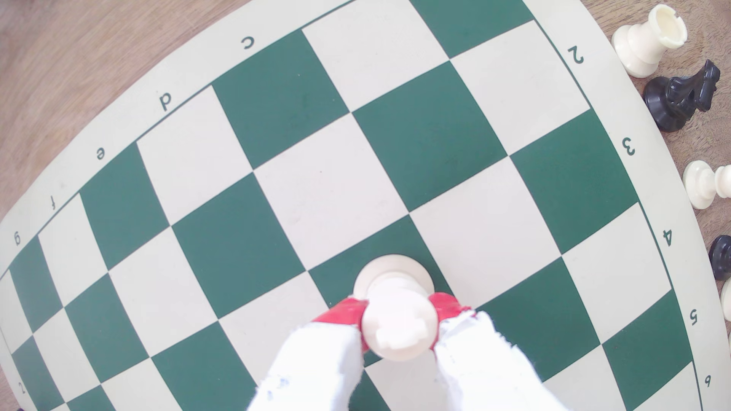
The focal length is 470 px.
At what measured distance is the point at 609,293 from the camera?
145 millimetres

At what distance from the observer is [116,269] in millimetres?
153

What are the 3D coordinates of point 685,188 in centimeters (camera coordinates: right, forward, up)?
(11.5, 14.4, 1.0)

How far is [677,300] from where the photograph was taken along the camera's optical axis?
0.471 ft

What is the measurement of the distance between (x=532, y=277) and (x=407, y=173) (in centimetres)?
5.3

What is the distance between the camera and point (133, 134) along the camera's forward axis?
154mm

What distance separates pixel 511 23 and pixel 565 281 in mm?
92

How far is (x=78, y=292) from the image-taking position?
15.4cm

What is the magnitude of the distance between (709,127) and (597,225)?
0.074 m

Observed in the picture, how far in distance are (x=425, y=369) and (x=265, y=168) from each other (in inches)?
3.33

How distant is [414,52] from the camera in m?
0.149

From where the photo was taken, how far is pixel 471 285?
147mm

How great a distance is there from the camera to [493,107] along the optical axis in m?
0.148

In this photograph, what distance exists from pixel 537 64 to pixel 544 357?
10.1cm

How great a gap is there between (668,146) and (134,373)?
8.93 inches

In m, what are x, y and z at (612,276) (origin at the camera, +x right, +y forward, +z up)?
(0.080, 0.145, -0.022)

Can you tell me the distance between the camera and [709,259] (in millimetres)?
144

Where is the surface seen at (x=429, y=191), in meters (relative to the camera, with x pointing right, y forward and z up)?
(0.014, 0.148, 0.007)
